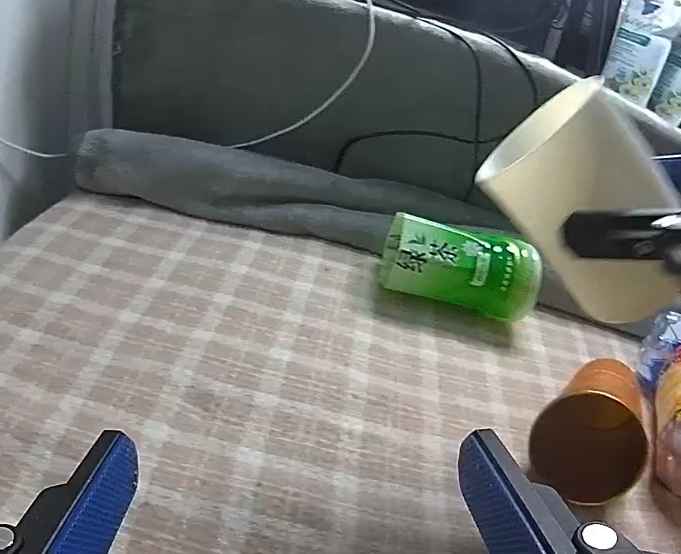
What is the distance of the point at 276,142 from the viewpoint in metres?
0.43

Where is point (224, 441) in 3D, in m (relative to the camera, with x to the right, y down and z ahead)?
(-0.056, 0.080, 0.228)

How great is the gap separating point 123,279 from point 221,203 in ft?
0.38

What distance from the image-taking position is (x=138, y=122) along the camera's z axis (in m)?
0.42

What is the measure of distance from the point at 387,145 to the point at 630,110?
23.4 centimetres

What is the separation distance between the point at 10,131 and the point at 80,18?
0.13 metres

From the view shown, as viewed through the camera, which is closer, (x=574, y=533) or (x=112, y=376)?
(x=574, y=533)

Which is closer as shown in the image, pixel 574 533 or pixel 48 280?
pixel 574 533

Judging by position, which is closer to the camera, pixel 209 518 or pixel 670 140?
pixel 209 518

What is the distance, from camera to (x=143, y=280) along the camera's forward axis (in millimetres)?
314

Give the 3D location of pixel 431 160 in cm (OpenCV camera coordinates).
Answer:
(7.9, -10.1, 42.0)

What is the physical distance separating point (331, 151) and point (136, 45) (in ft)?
0.66

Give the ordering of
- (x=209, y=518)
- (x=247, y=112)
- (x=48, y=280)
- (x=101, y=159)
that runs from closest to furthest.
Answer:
(x=209, y=518)
(x=48, y=280)
(x=101, y=159)
(x=247, y=112)

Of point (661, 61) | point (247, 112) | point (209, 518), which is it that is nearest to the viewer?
point (209, 518)

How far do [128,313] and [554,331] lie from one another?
0.34 meters

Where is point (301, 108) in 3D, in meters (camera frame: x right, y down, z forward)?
(-0.032, -0.145, 0.409)

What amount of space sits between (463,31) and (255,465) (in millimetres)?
363

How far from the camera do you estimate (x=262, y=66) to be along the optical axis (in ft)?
1.29

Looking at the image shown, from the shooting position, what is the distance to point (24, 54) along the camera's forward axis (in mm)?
326

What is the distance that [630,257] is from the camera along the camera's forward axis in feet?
0.51

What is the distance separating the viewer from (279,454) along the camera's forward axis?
23.1cm

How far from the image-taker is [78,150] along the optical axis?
1.213 feet

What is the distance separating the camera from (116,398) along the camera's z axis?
230 millimetres
